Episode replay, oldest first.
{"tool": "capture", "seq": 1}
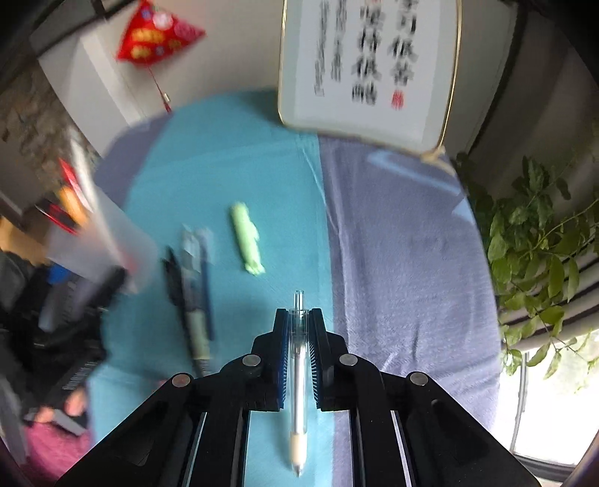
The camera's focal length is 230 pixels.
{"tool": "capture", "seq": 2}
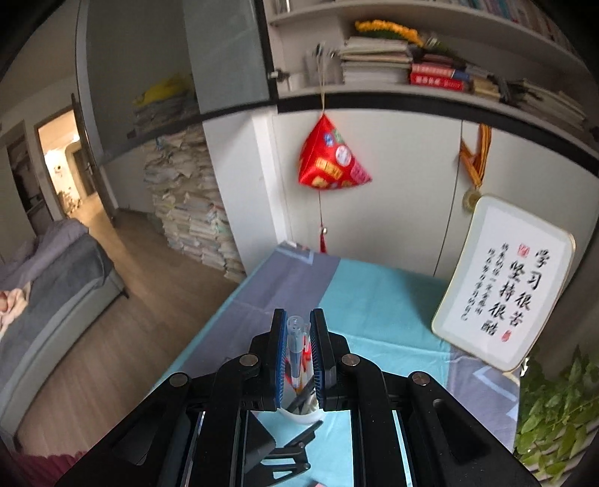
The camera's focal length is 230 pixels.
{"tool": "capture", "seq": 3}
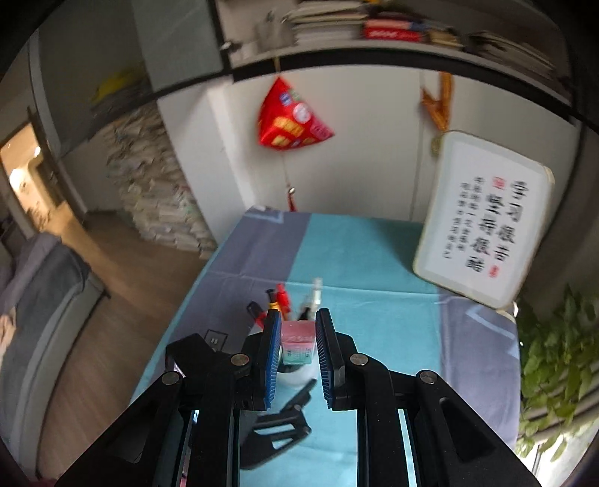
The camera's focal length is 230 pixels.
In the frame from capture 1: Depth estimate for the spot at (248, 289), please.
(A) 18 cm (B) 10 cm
(A)
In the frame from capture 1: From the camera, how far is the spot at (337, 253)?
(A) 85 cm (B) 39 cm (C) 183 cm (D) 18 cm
(D)
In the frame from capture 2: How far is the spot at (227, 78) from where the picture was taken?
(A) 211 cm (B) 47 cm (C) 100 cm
(B)
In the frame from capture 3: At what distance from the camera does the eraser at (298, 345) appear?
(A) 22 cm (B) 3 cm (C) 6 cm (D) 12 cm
(D)
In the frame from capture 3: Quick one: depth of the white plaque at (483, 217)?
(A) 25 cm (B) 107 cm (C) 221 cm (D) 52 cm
(A)
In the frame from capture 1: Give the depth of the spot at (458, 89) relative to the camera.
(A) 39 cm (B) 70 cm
(A)
